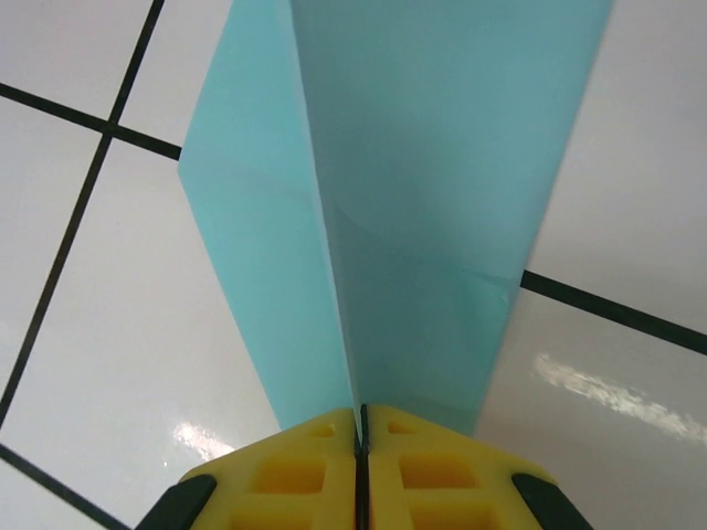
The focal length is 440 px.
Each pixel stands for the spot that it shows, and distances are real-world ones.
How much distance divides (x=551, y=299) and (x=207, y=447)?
3.62 inches

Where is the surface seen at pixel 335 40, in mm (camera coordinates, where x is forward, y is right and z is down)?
(112, -5, -59)

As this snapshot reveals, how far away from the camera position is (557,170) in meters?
0.097

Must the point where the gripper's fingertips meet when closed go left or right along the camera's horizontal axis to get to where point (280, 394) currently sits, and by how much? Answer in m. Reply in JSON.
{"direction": "left", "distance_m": 0.020}

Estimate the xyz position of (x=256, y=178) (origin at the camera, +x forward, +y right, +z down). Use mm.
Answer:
(115, -25, -24)

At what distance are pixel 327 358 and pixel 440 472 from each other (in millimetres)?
43

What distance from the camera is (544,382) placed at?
9.4 cm

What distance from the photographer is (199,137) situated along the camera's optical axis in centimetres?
12.0

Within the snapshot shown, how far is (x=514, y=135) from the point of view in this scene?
0.099 meters

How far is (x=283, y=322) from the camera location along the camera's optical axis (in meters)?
0.110

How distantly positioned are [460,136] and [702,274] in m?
0.058

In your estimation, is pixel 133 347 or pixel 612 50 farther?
pixel 133 347

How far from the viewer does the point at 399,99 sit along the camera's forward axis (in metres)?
0.106

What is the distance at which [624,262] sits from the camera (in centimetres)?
9.2

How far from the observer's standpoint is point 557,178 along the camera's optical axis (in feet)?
0.318

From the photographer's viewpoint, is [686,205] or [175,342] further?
[175,342]

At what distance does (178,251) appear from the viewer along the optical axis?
119mm

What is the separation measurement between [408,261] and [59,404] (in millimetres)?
108

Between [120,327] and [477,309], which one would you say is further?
[120,327]

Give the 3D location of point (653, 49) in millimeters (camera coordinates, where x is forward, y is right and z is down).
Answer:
(94, 66, -48)

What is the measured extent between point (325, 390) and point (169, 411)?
44 millimetres

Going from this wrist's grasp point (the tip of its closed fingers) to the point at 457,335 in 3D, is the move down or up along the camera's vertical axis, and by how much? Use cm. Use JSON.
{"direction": "up", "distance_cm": 2.0}

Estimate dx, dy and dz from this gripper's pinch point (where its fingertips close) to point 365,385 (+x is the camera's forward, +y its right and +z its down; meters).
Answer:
(0.011, 0.001, -0.007)

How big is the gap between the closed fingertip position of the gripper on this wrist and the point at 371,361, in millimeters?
17

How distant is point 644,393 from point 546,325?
2.3cm
